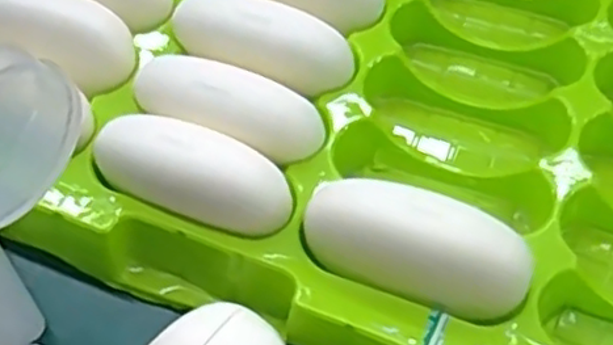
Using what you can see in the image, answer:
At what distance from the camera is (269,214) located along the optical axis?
25.6cm

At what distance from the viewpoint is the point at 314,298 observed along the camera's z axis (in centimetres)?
24.4

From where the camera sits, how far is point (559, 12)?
0.33 meters

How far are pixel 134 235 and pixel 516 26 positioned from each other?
0.18 m

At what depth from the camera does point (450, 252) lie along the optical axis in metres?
0.24

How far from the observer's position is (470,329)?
239 mm

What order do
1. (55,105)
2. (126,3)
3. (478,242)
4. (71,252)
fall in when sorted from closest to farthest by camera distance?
1. (55,105)
2. (478,242)
3. (71,252)
4. (126,3)

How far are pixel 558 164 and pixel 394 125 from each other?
0.215 feet

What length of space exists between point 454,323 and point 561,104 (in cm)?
9.1

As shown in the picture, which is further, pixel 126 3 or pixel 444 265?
pixel 126 3

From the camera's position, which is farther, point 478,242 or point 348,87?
point 348,87

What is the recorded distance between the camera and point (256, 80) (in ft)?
0.88

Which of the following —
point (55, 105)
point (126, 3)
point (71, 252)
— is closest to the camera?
point (55, 105)

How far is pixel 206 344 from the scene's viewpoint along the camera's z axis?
0.782 ft

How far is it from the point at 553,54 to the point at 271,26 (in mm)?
110

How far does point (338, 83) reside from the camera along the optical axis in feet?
0.95

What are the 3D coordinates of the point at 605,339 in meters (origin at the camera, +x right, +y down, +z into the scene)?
(0.095, 0.053, 0.265)

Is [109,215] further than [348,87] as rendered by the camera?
No

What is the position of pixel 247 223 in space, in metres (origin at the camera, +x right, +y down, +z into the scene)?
(-0.018, 0.016, 0.253)

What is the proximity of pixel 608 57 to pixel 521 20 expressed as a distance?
0.05 meters

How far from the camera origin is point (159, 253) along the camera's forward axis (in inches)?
10.34

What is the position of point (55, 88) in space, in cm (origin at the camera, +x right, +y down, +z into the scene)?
(-5.6, -1.9, 17.9)

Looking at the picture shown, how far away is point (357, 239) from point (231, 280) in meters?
0.04
